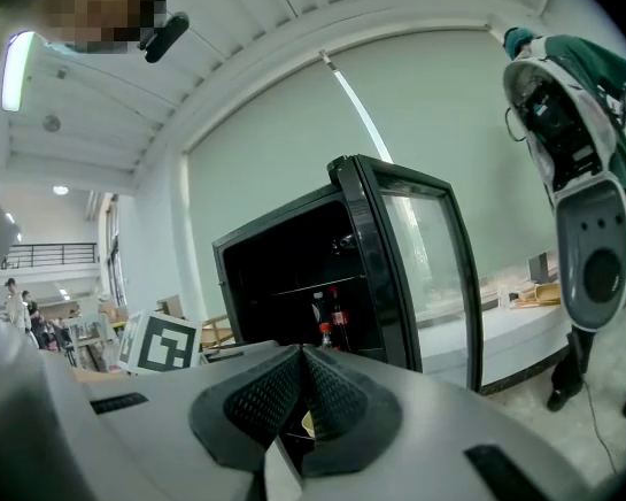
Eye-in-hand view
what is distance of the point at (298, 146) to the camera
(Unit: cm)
Approximately 113.7 cm.
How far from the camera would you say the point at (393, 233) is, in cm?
The point at (393, 233) sits about 20.8 cm away.
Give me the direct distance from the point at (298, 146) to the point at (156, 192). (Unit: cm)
That's roughly 171.2 cm.
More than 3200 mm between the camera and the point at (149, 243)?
no
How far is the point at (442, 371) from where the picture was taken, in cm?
61.6 cm from the camera.
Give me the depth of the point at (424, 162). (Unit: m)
Close to 0.869 m.
